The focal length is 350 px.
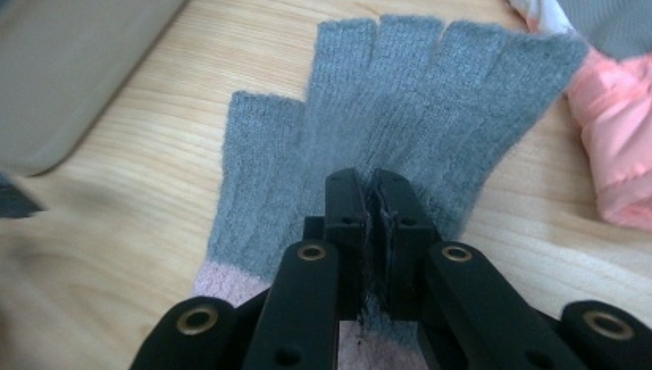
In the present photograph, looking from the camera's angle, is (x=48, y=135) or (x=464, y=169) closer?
(x=464, y=169)

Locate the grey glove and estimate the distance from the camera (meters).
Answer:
(406, 89), 0.105 meters

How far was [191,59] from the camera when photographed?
233 millimetres

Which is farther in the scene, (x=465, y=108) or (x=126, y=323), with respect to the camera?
(x=126, y=323)

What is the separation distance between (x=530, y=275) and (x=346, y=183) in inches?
4.10

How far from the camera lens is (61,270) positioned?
0.182 meters

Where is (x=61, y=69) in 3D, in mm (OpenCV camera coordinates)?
(-147, -65, 192)

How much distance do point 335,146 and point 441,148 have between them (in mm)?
32

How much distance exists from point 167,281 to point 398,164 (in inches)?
5.17

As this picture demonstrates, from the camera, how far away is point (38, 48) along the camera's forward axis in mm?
178

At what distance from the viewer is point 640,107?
127 millimetres

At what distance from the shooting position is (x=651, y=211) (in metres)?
0.124

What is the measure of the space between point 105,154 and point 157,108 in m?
0.042

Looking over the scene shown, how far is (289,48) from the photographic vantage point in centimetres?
22.2

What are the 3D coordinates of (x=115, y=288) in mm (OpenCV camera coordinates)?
(-105, 51, 172)

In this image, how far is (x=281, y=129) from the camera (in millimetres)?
116

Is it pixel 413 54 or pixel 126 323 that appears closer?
pixel 413 54

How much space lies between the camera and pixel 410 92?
0.104 m
